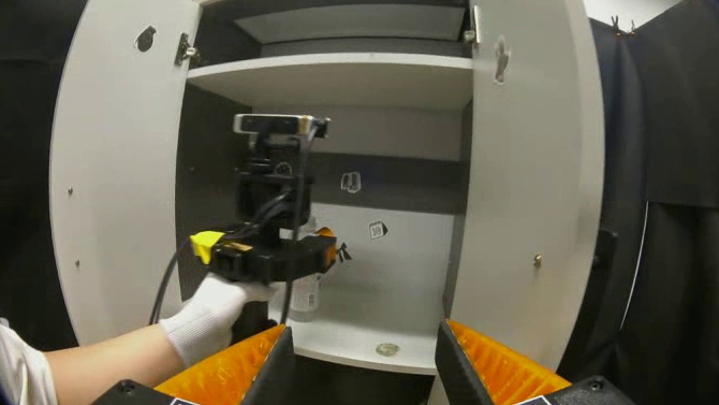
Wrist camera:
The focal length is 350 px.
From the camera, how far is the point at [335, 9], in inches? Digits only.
4.6
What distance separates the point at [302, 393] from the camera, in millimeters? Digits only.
142
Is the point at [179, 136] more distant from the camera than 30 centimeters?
no
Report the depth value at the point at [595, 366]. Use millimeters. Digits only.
232
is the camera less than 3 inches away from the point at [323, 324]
no
